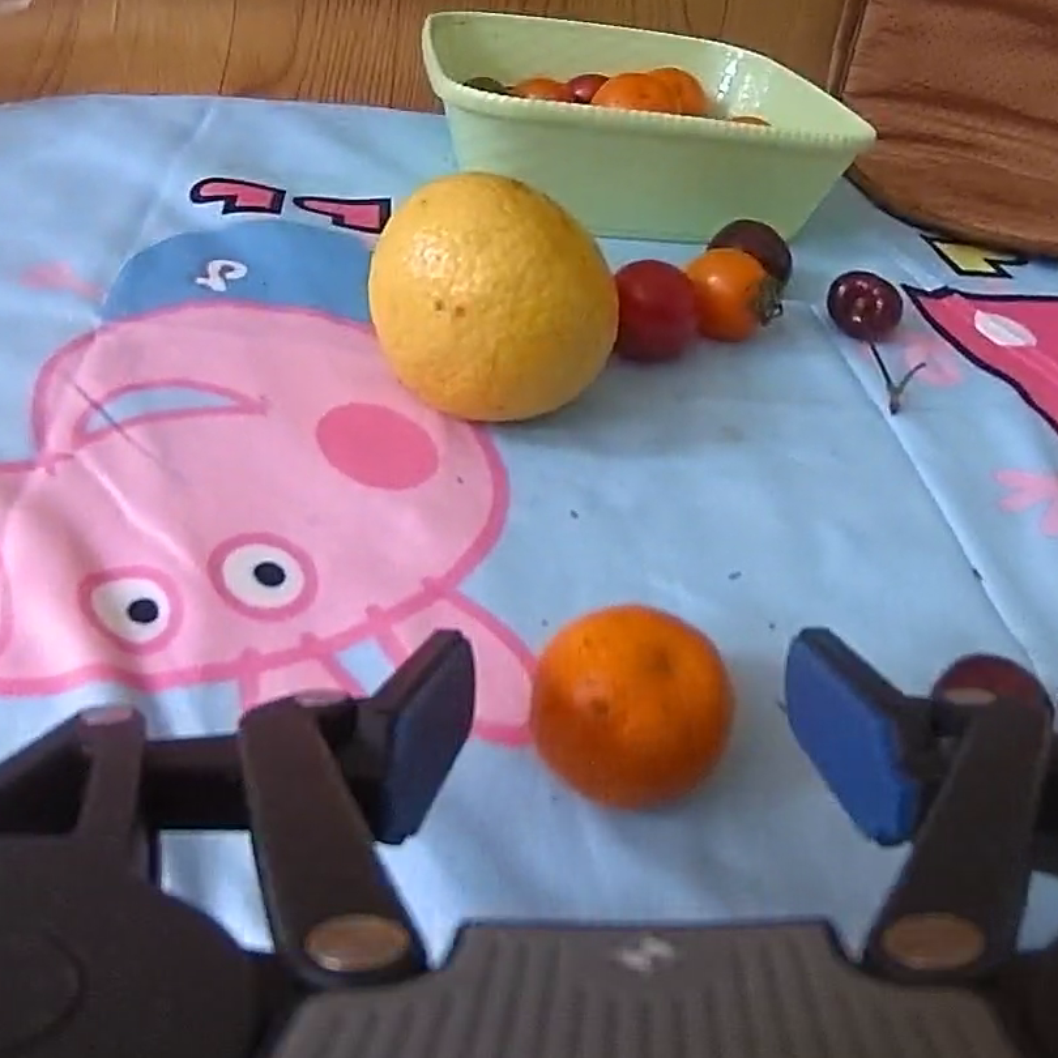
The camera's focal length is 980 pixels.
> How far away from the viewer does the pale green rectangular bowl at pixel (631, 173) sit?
around 0.335 m
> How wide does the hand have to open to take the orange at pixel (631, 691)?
around 0.035 m
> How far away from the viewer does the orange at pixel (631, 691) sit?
around 0.153 m
